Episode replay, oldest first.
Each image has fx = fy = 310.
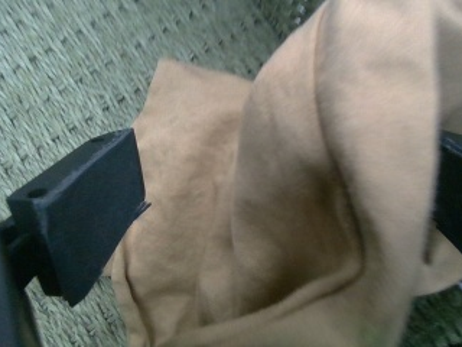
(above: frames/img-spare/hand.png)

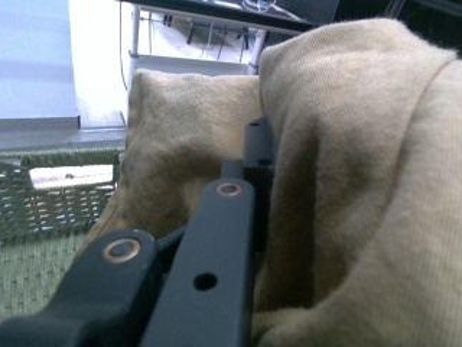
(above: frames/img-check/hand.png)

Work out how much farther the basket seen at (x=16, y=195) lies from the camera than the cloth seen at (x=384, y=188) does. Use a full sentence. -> The extra depth of the basket seen at (x=16, y=195) over the cloth seen at (x=384, y=188) is 299 millimetres.
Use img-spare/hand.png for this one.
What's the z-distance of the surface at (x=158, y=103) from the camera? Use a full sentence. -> From the look of it, the surface at (x=158, y=103) is 173 millimetres from the camera.
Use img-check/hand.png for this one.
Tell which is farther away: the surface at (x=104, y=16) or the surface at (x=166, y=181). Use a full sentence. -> For the surface at (x=104, y=16) versus the surface at (x=166, y=181), the deeper object is the surface at (x=104, y=16).
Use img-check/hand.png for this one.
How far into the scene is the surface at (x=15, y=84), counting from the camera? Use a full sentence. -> The camera sees the surface at (x=15, y=84) at a depth of 1497 millimetres.
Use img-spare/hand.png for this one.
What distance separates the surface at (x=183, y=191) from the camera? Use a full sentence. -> From where the picture was taken, the surface at (x=183, y=191) is about 145 millimetres away.
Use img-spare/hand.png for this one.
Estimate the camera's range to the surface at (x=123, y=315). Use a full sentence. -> The camera depth at the surface at (x=123, y=315) is 149 millimetres.
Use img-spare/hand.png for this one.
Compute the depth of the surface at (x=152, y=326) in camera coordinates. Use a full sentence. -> The surface at (x=152, y=326) is at a depth of 149 millimetres.
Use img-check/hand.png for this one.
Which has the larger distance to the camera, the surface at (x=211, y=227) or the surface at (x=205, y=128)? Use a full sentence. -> Between the surface at (x=211, y=227) and the surface at (x=205, y=128), the object deeper in the scene is the surface at (x=205, y=128).
